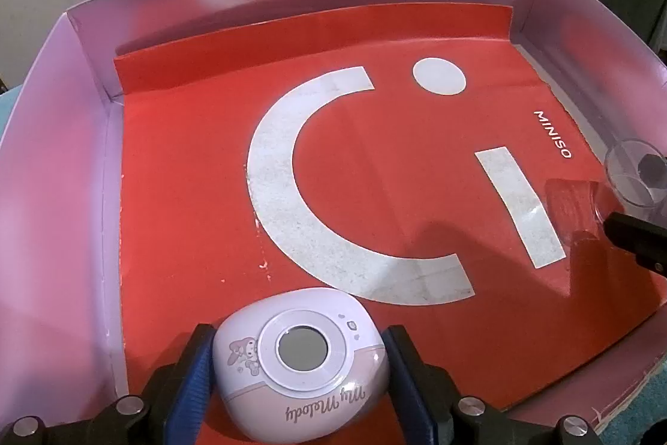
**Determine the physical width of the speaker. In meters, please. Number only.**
0.049

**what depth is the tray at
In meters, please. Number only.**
0.111

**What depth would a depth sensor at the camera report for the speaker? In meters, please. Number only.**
0.096

